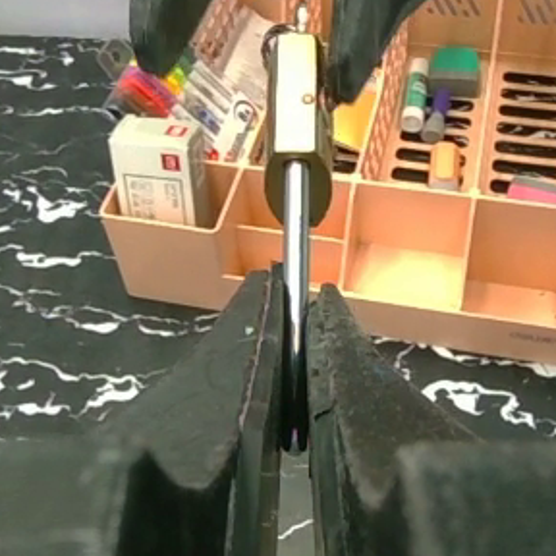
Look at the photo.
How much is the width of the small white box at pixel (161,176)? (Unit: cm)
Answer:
Approximately 6.0 centimetres
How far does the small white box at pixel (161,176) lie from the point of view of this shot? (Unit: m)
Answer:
Approximately 0.552 metres
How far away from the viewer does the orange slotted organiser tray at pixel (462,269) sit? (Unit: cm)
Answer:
Approximately 54.7 centimetres
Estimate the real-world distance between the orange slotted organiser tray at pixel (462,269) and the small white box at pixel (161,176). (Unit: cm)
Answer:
Approximately 20.7 centimetres
